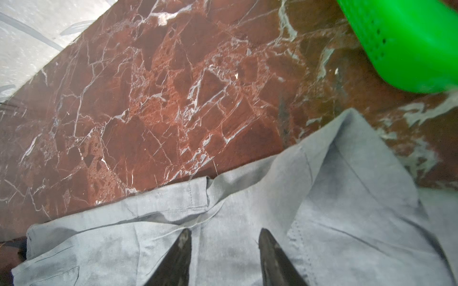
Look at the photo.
how far to strafe and how far to raise or lower to aim at the green basket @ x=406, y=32
(a) 0.098 m right; 0.099 m up
(b) 0.098 m left; 0.099 m down
(c) 0.098 m right; 0.099 m down
(d) 0.098 m left; 0.099 m up
a
In this image, is the grey cloth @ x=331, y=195 less than 0.2 m from the tips of the fingers?
(a) No
(b) Yes
b
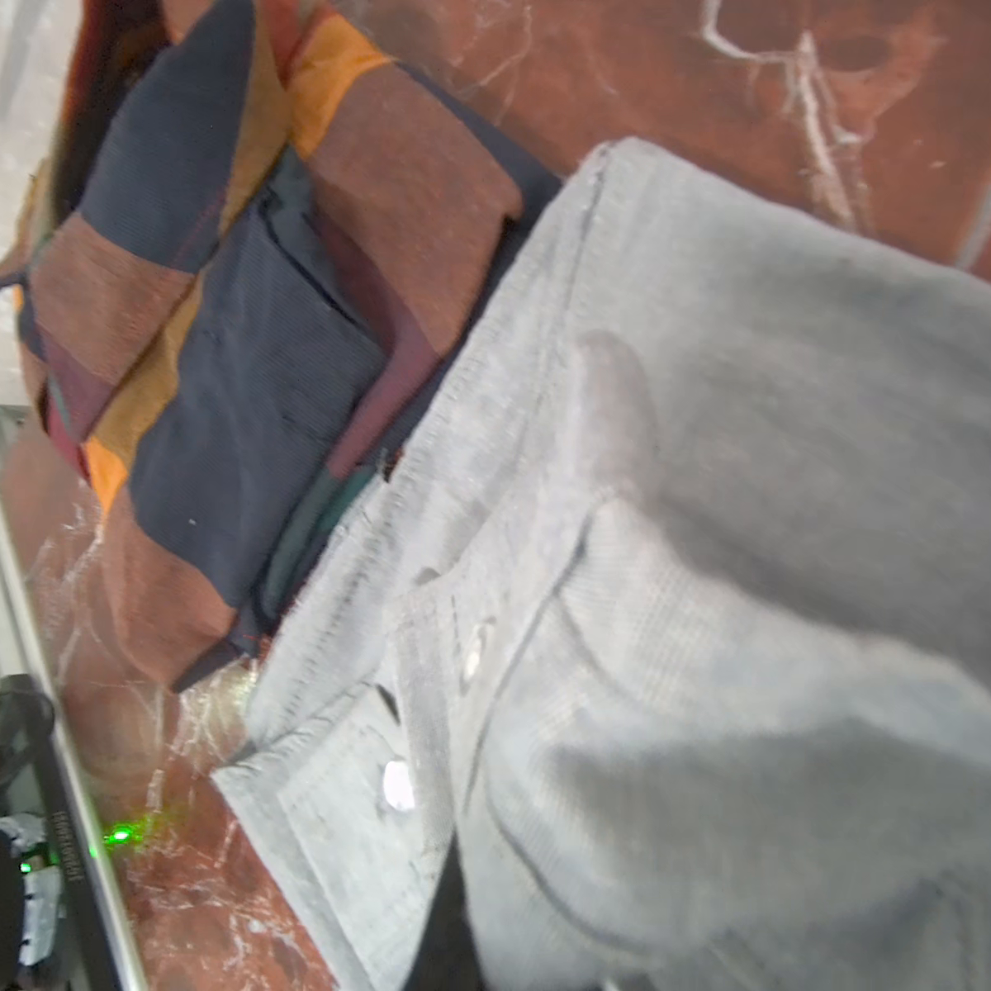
how far to strafe and how far to raise or lower to aim at the grey cloth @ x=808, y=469
(a) 0.074 m left; 0.035 m down
(b) 0.074 m right; 0.035 m up
(c) 0.074 m left; 0.035 m up
(d) 0.074 m right; 0.035 m down
b
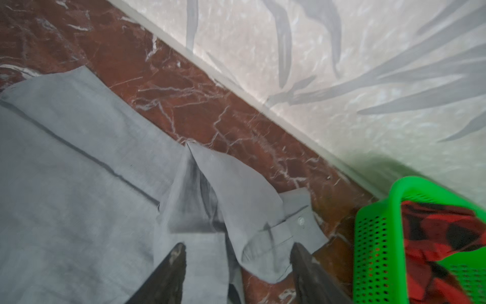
how far to strafe and how far to raise or lower to aim at the green basket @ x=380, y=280
(a) 0.191 m right; 0.153 m up
(b) 0.191 m left; 0.153 m down
(c) 0.191 m right; 0.153 m down
(d) 0.191 m left; 0.153 m up
c
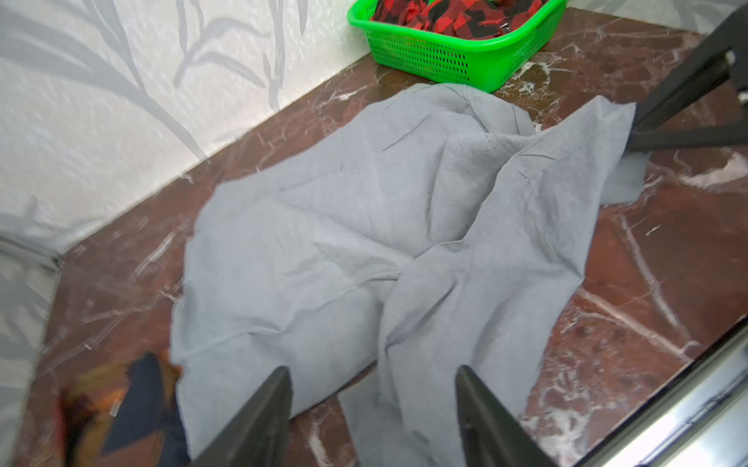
how far to strafe and how far to raise or lower to aim at the green basket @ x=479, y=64
(a) 0.164 m right; 0.123 m up
(b) 0.164 m left; 0.123 m down
(c) 0.164 m left; 0.123 m up
(d) 0.164 m right; 0.123 m down
a
